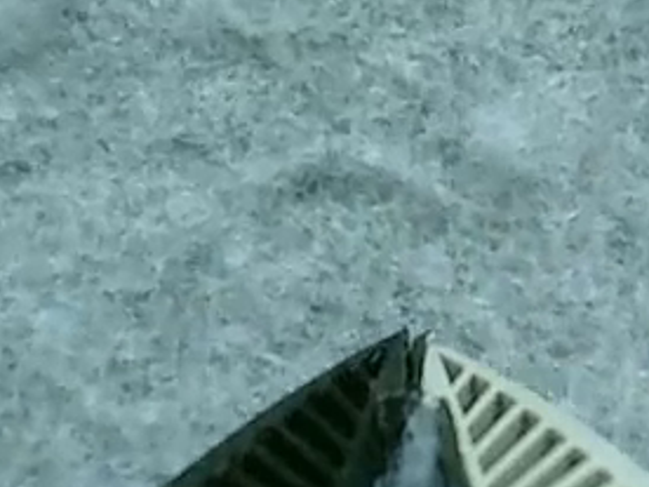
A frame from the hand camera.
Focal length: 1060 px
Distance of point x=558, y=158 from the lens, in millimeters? Roughly 124 mm.
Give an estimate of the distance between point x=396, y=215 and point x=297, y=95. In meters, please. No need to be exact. Roughly 0.02 m.
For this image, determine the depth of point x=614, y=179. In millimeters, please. Roughly 123 mm.
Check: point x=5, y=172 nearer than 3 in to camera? No.
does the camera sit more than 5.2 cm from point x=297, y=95 Yes.
